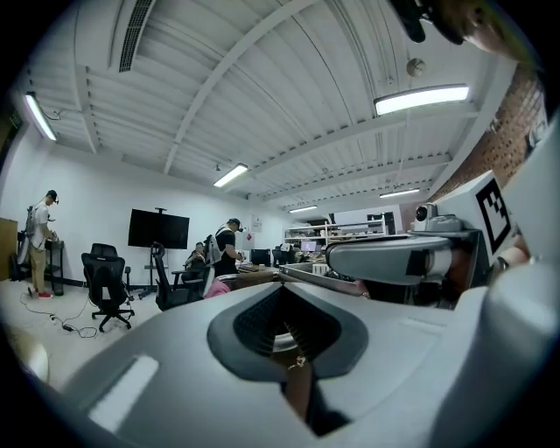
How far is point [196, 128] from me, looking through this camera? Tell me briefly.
From the lens, point [196, 128] is about 1.97 m away.
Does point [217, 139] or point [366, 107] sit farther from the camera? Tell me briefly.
Of point [217, 139] and point [366, 107], the more remote from the camera is point [217, 139].
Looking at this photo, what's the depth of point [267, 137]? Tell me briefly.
Looking through the camera, point [267, 137] is about 2.38 m away.
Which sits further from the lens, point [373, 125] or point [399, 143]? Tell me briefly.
For point [399, 143] versus point [373, 125], the deeper object is point [399, 143].
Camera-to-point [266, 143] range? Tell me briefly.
Measured from the camera, point [266, 143] is 2.52 m away.
